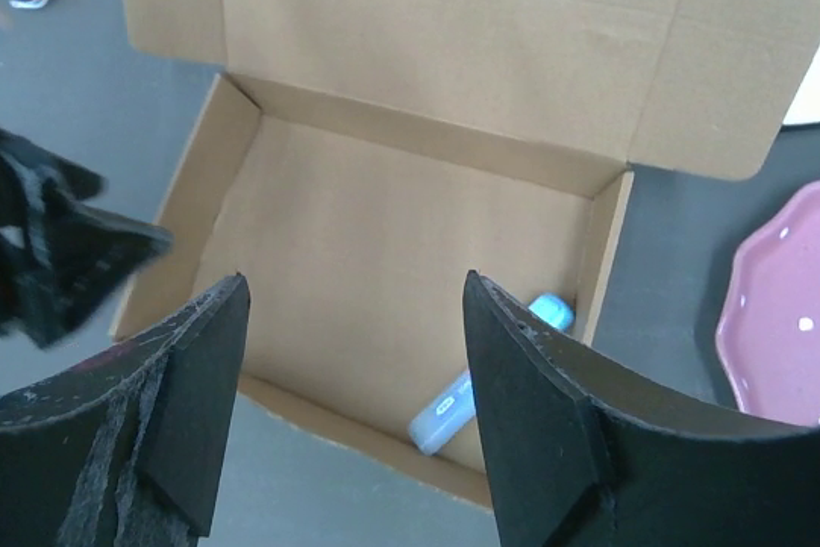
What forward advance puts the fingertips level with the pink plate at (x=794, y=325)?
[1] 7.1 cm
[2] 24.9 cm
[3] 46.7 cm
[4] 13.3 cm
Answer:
1
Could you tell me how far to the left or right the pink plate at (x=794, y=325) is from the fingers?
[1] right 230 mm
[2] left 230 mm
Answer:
1
